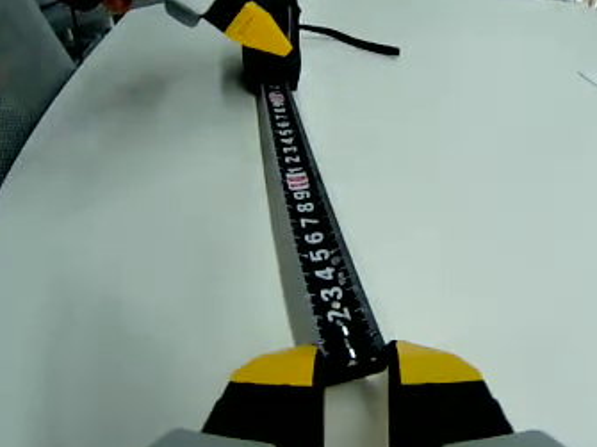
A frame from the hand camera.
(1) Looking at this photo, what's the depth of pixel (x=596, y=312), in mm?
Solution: 136
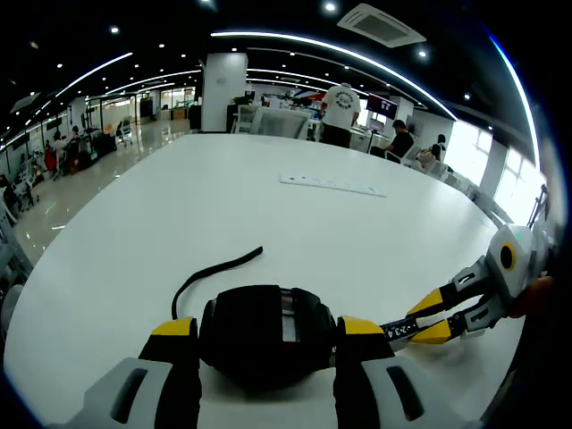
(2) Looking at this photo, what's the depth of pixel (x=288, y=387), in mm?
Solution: 112
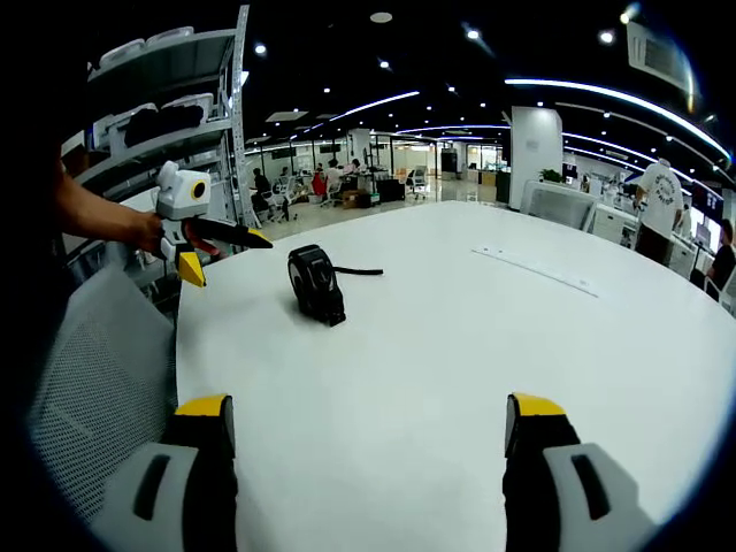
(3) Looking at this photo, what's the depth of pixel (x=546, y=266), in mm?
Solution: 410
